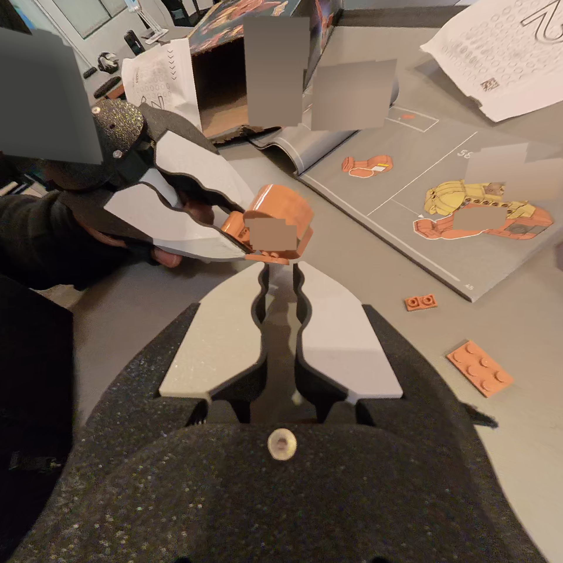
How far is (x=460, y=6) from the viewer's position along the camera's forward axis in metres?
0.30

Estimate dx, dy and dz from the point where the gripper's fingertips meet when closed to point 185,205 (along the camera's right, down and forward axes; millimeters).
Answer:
(-82, -56, 58)

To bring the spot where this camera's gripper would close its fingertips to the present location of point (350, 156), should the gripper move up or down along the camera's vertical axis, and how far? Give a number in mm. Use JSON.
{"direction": "up", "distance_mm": 114}

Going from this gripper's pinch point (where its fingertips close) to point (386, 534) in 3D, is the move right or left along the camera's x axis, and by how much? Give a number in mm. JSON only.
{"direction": "right", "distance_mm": 18}

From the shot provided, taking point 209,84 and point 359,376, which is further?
point 209,84

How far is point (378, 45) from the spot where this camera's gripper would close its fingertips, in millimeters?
390

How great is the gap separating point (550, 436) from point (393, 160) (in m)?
0.21

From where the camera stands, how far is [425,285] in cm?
15.6

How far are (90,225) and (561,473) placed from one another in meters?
0.27

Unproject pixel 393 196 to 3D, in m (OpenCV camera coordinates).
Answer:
(0.092, -0.071, 0.196)

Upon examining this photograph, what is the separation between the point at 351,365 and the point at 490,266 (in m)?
0.13

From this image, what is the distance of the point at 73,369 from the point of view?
9.33 inches

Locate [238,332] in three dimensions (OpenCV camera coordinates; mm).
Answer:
(-15, 18, 81)

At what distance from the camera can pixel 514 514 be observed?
0.146ft

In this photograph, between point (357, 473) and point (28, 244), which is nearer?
point (357, 473)

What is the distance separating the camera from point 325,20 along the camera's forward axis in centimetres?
35.9

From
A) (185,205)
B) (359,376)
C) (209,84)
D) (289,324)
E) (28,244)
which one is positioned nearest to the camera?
(359,376)

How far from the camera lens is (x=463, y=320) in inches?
5.48

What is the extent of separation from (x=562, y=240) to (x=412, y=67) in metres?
0.26

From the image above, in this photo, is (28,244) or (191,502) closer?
(191,502)

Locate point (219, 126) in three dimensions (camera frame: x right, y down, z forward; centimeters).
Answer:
(-9.9, -24.7, 37.7)

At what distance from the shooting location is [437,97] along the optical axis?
0.24 meters

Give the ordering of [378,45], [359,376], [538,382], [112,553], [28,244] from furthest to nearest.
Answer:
1. [378,45]
2. [28,244]
3. [538,382]
4. [359,376]
5. [112,553]

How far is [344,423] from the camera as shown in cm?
5.7

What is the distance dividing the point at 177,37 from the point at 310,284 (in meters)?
2.07

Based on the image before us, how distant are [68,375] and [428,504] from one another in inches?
11.91

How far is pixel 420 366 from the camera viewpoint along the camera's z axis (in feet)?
0.23
